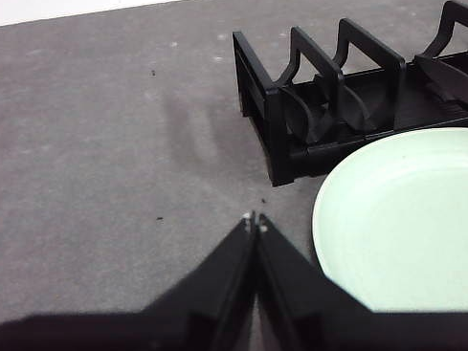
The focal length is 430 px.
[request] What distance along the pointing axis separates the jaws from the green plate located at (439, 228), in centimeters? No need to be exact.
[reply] ~13 cm.
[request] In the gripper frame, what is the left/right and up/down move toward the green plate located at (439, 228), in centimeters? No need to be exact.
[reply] 12 cm right; 8 cm down.
